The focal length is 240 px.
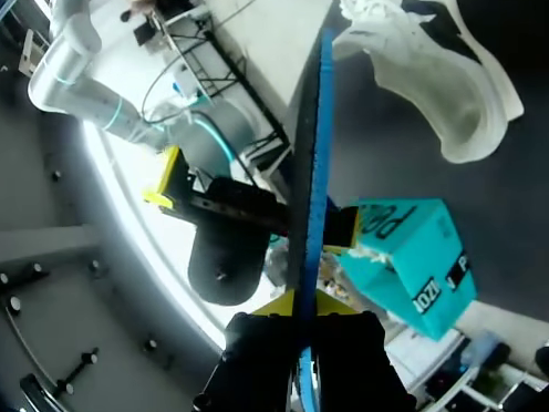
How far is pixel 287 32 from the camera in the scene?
62.80 inches

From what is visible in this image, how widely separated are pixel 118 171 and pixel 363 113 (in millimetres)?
3681

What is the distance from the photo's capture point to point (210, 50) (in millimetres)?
3164

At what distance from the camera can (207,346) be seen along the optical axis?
111.72 inches

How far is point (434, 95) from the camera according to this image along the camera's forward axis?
0.575 ft

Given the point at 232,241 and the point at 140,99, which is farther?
the point at 140,99

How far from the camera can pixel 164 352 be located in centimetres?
242.7

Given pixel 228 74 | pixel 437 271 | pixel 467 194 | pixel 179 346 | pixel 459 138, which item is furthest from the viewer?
pixel 228 74

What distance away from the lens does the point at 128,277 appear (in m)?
2.673

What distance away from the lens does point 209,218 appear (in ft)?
0.615

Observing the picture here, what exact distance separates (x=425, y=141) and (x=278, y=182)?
2.751m

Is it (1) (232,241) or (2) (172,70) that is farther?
(2) (172,70)

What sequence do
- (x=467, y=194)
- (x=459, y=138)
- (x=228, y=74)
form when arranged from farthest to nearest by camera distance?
(x=228, y=74), (x=467, y=194), (x=459, y=138)

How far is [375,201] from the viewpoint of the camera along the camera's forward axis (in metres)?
0.579

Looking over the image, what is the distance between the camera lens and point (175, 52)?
2712mm

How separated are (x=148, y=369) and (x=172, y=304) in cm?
100.1

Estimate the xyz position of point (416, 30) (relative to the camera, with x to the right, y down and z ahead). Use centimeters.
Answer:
(11.7, -15.4, 13.2)

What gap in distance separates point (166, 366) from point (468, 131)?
11.274 ft

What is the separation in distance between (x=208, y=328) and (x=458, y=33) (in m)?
3.417

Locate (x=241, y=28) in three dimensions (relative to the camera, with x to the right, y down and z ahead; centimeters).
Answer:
(-47.3, -210.6, 219.4)

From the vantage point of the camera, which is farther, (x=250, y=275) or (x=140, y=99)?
(x=140, y=99)

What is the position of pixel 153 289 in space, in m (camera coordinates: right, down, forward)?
(-1.678, 1.118, 2.736)

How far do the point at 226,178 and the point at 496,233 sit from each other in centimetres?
41.3
